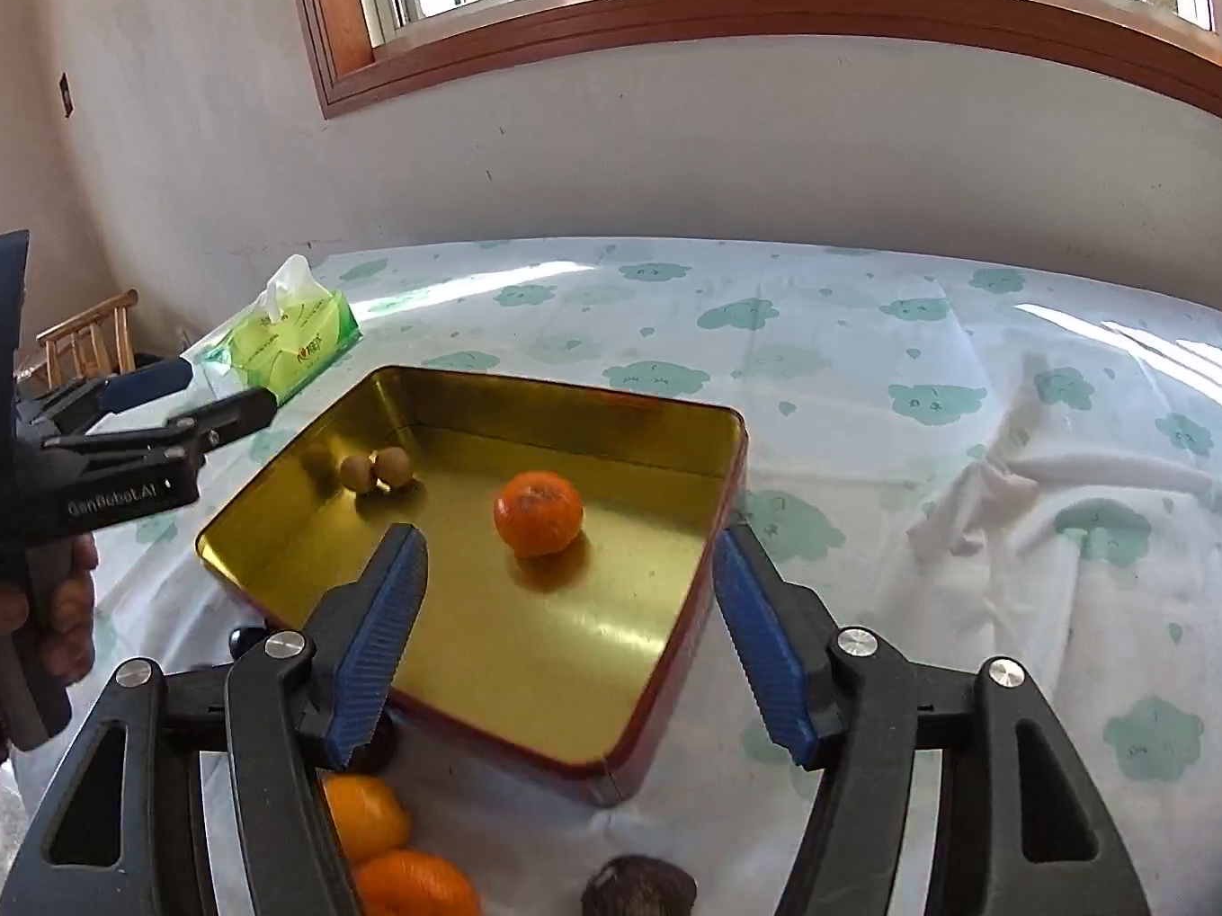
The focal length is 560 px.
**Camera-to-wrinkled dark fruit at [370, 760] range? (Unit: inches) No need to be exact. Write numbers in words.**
seven inches

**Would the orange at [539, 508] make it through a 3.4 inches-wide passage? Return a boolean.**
true

